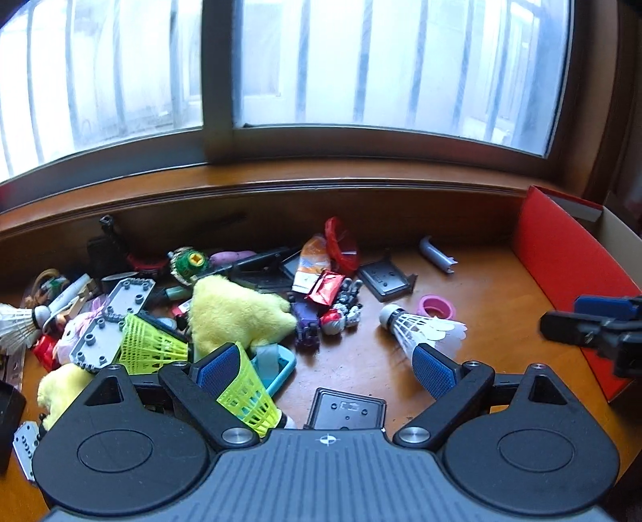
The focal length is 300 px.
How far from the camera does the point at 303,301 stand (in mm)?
300

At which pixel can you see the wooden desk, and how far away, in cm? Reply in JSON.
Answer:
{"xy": [482, 305], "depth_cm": 33.6}

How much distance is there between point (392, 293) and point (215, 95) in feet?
1.127

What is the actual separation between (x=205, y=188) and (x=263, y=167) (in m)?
0.089

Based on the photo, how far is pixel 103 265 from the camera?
1.018ft

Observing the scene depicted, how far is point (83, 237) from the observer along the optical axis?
11.64 inches

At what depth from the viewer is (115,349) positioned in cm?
18.9

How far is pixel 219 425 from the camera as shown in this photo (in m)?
0.060

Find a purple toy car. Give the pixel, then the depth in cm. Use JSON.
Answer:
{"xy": [307, 325], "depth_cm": 27.3}

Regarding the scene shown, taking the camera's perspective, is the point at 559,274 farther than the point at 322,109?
No

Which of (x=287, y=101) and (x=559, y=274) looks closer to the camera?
(x=559, y=274)

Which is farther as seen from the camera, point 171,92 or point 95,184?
point 171,92

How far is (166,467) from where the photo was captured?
4.2 centimetres

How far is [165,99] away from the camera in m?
0.418

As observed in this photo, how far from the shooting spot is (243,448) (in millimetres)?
53

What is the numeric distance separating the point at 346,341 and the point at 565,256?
32.4 centimetres

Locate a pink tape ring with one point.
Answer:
[435, 307]

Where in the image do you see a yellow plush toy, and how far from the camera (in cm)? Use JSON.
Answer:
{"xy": [237, 313], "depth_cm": 24.4}

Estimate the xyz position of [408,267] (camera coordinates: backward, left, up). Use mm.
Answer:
(-382, -103, 10)

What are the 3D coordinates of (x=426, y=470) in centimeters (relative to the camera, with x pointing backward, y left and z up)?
(-4.5, -1.8, -3.6)

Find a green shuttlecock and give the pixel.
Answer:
(249, 398)

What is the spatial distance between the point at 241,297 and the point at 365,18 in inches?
21.08

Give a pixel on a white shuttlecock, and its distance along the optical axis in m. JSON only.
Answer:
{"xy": [421, 325], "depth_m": 0.250}
